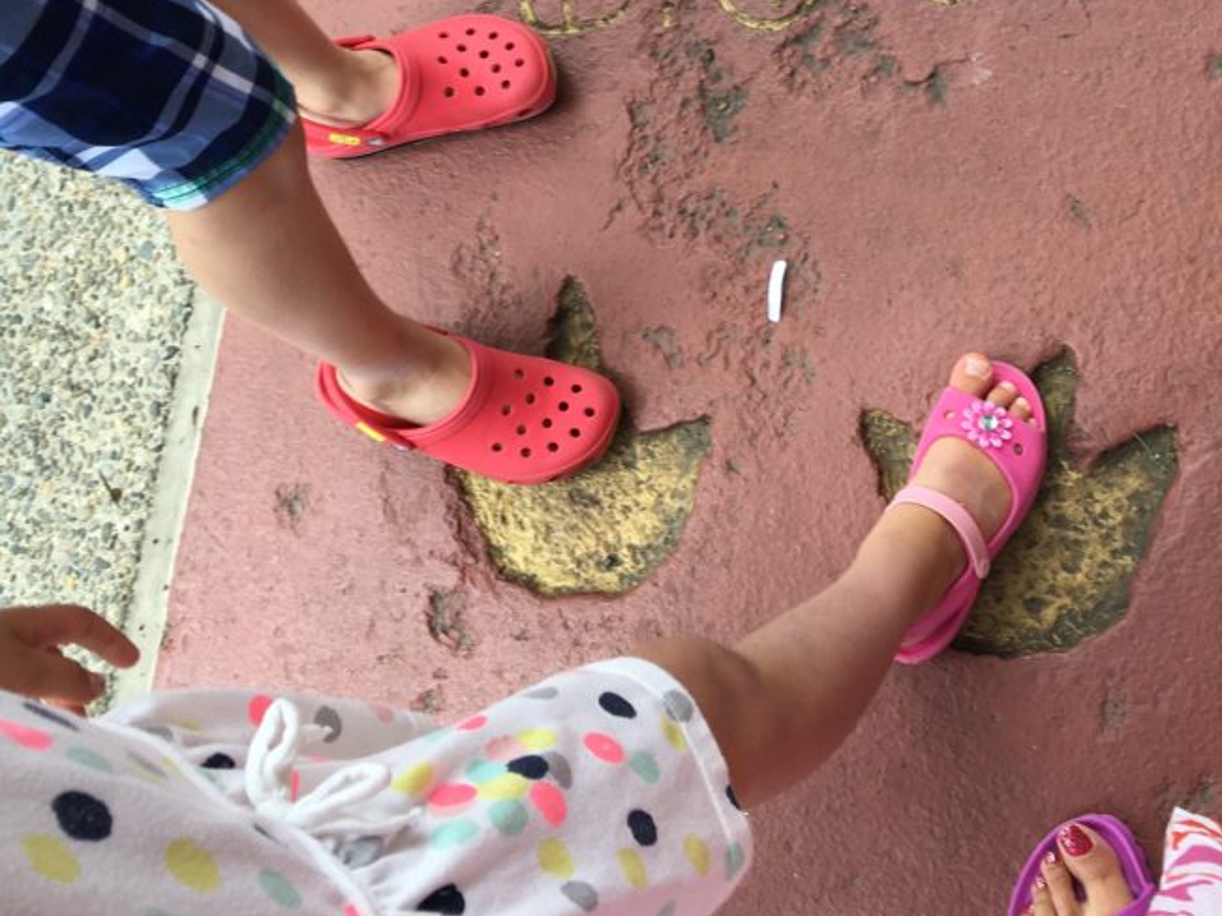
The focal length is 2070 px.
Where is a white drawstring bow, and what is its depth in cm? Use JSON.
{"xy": [323, 796], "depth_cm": 81.8}
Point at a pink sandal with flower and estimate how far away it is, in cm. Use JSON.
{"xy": [1012, 468], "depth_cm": 112.3}
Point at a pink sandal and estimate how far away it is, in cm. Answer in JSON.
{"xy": [502, 417], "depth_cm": 119.1}
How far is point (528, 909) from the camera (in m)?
0.809
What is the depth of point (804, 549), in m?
1.174
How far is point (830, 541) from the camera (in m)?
1.172
